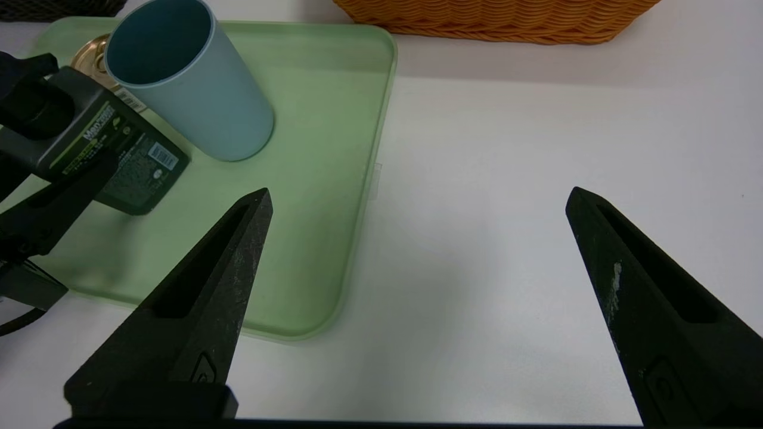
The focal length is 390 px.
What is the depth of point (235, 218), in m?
0.104
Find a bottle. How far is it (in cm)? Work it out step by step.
Position in the image: (67, 120)
Edges: (47, 180), (106, 89)
Apparent span = √((106 - 47)² + (180 - 89)²) = 108 px
Real span ≈ 6.4 cm
Distance from the camera = focal length · real span / apparent span = 390 · 6.4 / 108 = 23.1 cm
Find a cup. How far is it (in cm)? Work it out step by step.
Position in the image: (173, 58)
Edges: (164, 118), (228, 39)
Apparent span = √((228 - 164)² + (118 - 39)²) = 102 px
Real span ≈ 6.6 cm
Distance from the camera = focal length · real span / apparent span = 390 · 6.6 / 102 = 25.2 cm
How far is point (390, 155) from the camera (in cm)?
30.3
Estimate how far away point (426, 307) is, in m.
0.259
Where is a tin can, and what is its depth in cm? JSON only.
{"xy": [93, 54], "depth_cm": 34.0}
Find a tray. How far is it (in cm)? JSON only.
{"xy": [322, 66], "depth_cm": 34.2}
